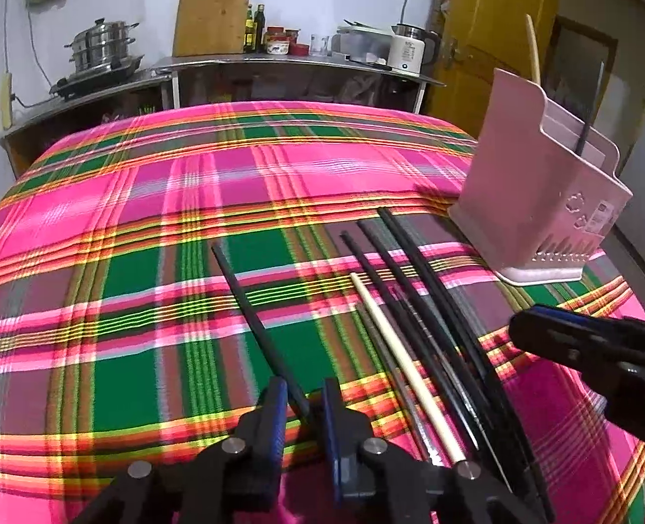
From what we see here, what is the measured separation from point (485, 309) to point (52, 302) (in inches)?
10.70

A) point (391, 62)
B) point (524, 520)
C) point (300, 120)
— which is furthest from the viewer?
point (391, 62)

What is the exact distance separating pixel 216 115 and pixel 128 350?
374 mm

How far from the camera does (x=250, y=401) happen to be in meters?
0.116

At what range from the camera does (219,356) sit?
12.9cm

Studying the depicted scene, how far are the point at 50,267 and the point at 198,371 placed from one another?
0.468 feet

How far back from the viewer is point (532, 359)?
0.492ft

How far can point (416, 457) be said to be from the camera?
106mm

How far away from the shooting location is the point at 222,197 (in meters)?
0.220

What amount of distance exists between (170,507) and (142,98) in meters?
1.227

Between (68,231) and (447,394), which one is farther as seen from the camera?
(68,231)

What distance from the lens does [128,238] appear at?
177mm

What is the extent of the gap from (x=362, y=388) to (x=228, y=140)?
0.288 meters

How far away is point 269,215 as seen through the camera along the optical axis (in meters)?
0.210

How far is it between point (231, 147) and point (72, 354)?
24.5cm

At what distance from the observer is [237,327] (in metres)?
0.142

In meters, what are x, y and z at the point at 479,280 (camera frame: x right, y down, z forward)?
(0.110, 0.010, 0.194)

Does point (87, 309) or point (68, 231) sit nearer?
point (87, 309)

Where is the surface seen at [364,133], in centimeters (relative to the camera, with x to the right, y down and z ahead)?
(5.6, -17.0, 37.4)

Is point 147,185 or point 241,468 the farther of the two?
point 147,185

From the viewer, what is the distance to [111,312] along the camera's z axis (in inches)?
5.30

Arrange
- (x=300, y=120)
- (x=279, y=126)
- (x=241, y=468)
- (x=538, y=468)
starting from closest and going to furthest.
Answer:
(x=241, y=468) < (x=538, y=468) < (x=279, y=126) < (x=300, y=120)

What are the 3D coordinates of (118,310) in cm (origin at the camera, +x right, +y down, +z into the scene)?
(-10.9, 2.2, 13.6)
